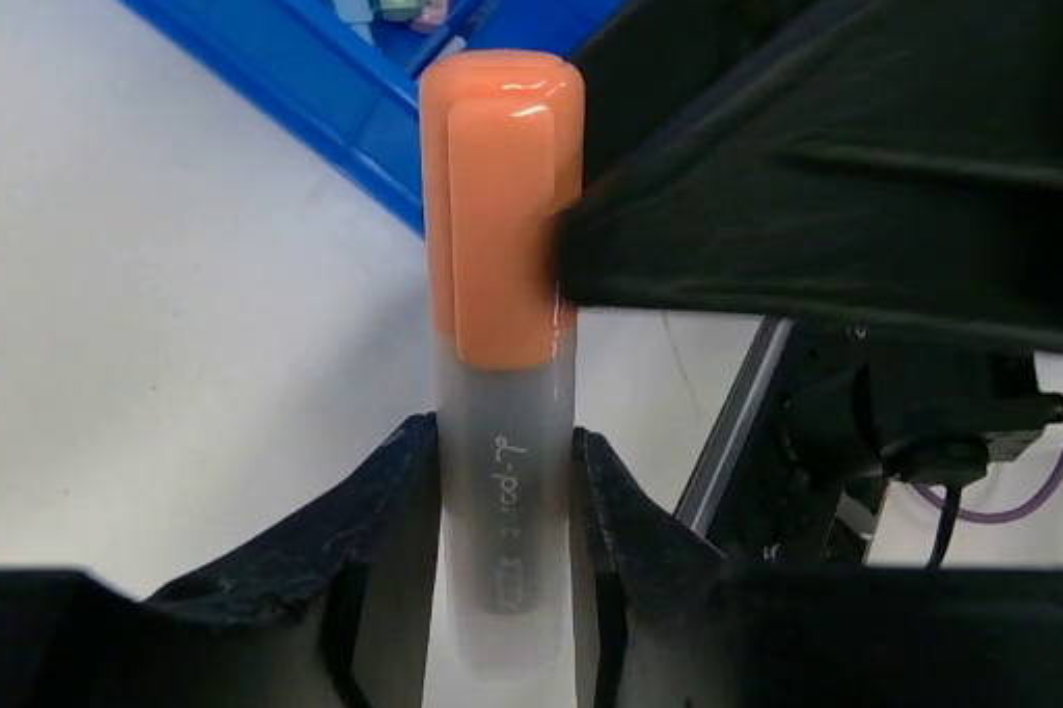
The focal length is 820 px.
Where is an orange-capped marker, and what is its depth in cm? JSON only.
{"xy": [503, 113], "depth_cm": 11.1}
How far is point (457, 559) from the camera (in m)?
0.154
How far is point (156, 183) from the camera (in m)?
0.358
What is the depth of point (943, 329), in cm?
11.5
